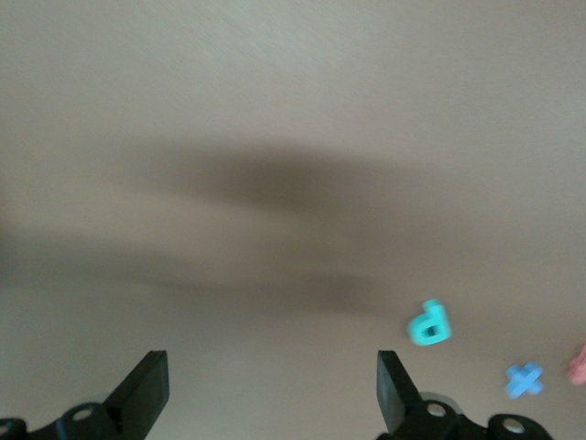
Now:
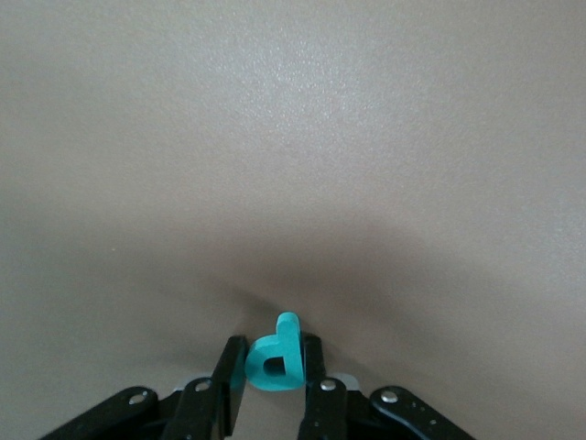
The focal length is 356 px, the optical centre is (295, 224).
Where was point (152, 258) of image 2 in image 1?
[342, 291]
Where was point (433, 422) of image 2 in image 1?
on the gripper
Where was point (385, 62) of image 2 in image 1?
[469, 142]
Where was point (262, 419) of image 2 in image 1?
[421, 359]
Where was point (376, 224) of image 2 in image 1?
[475, 237]
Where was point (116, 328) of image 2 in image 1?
[326, 336]
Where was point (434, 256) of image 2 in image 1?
[511, 245]
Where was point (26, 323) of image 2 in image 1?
[269, 348]
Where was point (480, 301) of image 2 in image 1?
[541, 263]
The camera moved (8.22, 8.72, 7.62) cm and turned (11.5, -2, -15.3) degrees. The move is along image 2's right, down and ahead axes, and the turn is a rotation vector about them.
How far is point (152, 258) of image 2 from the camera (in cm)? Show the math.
In image 1: (342, 291)
Lens distortion: small
With the camera's turn undone = (342, 291) rotated by (-11.5, 2, 15.3) degrees = (327, 381)
Shift in x = 327 − 152 = 175 px
Pixels from centre = 327 − 295 = 32 px
Depth = (focal length × move right − pixels from centre × move ahead) / shift = (356 × 8.22 − 32 × 7.62) / 175 = (2926.32 − 243.84) / 175 = 2682.48 / 175 = 15.3 cm
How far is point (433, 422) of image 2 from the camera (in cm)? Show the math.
In image 1: it moves with the camera, so can't triangulate
Depth ≈ 9.7 cm
